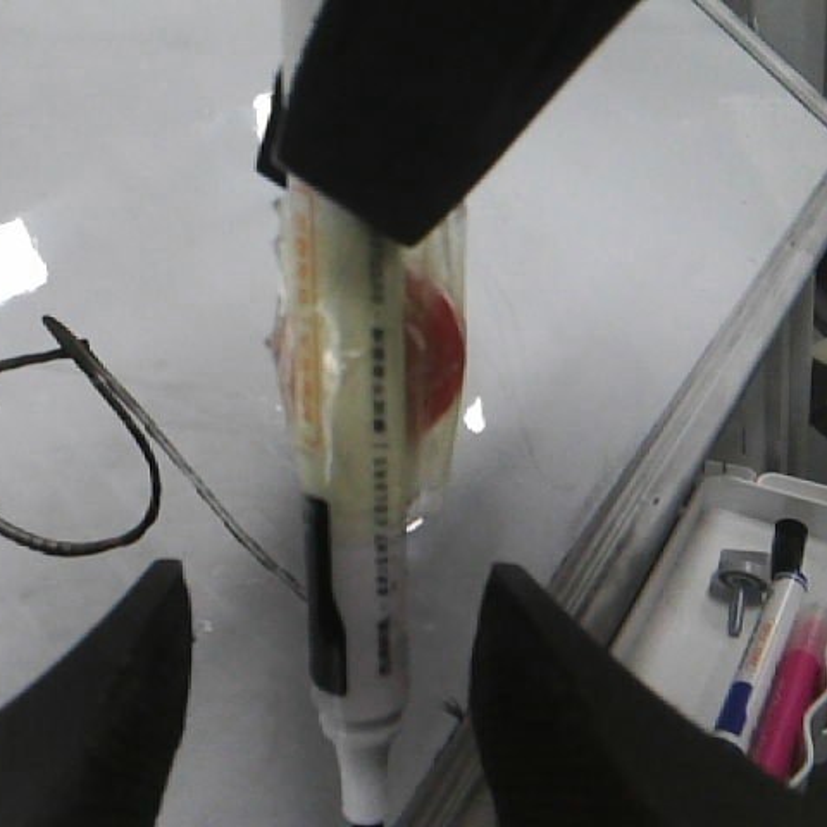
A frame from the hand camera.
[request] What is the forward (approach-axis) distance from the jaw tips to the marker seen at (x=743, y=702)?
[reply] 0.21 meters.
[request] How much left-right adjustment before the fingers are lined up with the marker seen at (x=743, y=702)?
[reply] Right 0.19 meters.
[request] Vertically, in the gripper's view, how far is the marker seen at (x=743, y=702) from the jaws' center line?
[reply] Down 0.20 meters.
